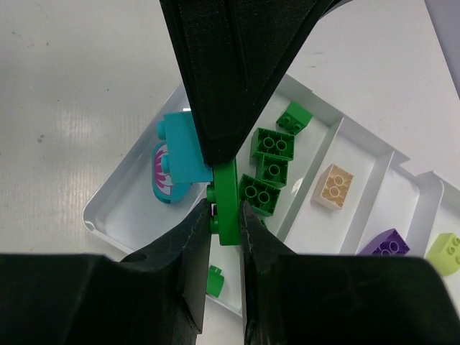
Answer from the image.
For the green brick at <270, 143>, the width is 3.0 cm.
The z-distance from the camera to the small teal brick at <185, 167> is 12.5 cm.
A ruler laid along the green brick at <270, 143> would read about 5.2 cm.
